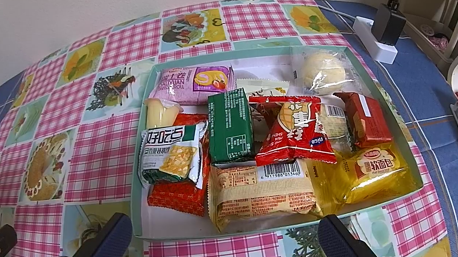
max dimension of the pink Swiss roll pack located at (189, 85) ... 9.9 cm
